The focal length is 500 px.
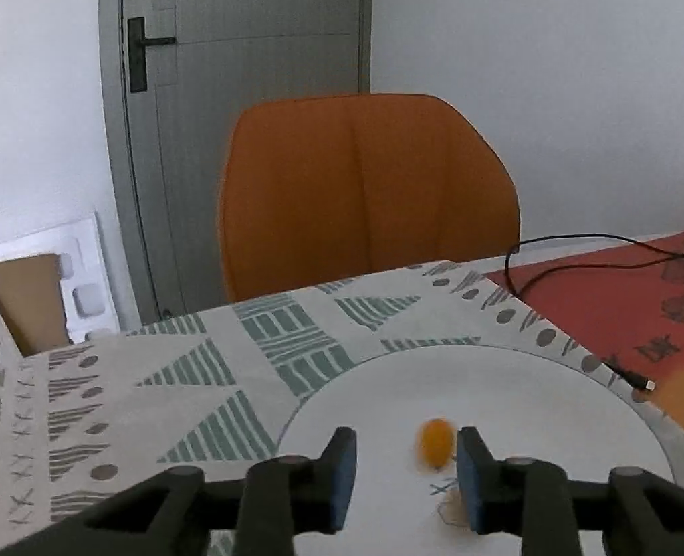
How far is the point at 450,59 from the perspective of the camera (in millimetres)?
1253

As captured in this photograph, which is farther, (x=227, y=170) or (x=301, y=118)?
(x=301, y=118)

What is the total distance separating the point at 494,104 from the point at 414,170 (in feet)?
1.675

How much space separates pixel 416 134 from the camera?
2.549 feet

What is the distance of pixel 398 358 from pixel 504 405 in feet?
0.245

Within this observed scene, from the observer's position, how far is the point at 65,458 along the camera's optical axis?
0.282 m

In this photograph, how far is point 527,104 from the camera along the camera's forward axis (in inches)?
40.67

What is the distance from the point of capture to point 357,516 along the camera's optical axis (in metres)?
0.235

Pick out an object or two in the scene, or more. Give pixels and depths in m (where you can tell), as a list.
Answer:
- small orange fruit [435, 442]: 0.268 m
- brownish fruit [454, 512]
- white plate [514, 383]: 0.302 m

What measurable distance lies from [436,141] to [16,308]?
1.392 m

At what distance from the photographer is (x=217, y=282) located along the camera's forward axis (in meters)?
1.720

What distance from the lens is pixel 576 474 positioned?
247 millimetres

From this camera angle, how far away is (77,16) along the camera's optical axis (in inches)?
47.53

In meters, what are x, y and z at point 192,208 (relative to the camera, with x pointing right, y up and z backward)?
(-0.500, 0.234, -1.596)

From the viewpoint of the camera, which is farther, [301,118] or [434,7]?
[434,7]

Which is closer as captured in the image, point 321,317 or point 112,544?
point 112,544

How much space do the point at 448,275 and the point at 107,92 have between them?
1.314 metres

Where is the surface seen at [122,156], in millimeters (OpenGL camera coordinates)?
(-699, 387, -1433)
